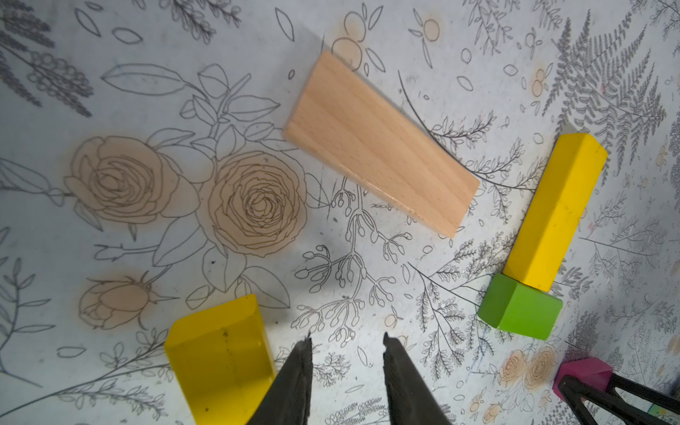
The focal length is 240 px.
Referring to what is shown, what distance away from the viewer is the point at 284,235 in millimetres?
100

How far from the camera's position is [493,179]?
0.455 feet

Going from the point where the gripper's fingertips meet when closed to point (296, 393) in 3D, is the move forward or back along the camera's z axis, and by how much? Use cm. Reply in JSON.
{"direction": "back", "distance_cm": 1.8}

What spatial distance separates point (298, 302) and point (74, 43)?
107mm

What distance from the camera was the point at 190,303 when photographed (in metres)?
0.092

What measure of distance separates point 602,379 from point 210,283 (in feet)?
1.109

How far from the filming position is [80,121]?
0.230 feet

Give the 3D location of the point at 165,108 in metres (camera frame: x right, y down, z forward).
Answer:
(-0.057, -0.032, 0.077)

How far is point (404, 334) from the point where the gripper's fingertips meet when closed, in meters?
0.058

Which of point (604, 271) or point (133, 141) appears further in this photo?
point (604, 271)

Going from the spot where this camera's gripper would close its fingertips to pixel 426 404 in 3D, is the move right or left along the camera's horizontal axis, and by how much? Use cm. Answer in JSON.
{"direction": "right", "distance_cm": 2.1}

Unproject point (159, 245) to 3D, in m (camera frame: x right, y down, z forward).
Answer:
(-0.064, 0.011, 0.084)

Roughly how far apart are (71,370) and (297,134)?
109 mm

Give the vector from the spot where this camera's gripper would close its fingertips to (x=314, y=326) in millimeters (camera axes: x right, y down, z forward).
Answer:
(-13, 0, 19)

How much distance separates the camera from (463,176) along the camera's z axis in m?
0.111

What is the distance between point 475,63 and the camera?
11.8 cm

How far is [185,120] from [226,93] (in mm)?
16

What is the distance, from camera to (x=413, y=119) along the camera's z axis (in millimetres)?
111

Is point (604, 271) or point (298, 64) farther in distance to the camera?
point (604, 271)

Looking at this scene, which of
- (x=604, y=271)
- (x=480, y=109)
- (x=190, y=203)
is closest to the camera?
(x=190, y=203)

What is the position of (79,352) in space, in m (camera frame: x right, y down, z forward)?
(-0.090, 0.045, 0.082)

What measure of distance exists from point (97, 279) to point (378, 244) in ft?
0.351

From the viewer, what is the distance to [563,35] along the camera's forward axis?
0.136 m

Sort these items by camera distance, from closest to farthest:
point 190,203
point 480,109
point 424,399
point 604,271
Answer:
point 424,399
point 190,203
point 480,109
point 604,271

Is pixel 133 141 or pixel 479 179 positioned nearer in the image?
pixel 133 141

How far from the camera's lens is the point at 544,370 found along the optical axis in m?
0.211

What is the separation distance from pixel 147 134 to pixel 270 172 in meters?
0.039
